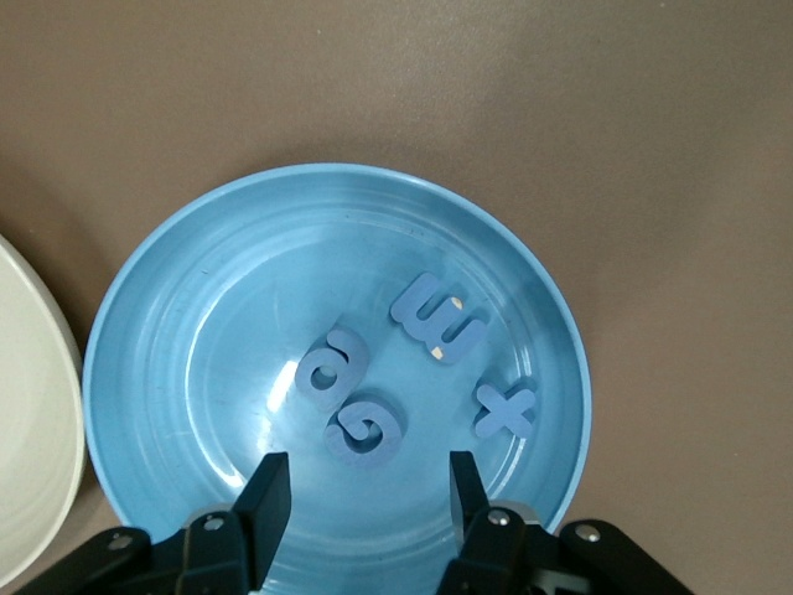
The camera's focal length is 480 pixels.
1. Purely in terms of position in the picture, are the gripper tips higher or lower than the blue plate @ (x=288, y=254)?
Lower
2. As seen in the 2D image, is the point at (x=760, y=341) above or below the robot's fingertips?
Above
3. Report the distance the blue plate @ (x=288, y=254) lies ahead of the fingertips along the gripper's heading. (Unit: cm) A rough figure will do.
~4 cm
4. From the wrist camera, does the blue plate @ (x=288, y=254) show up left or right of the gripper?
Left
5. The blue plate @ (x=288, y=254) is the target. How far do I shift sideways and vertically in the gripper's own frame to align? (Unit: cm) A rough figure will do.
3 cm to the left; 7 cm up
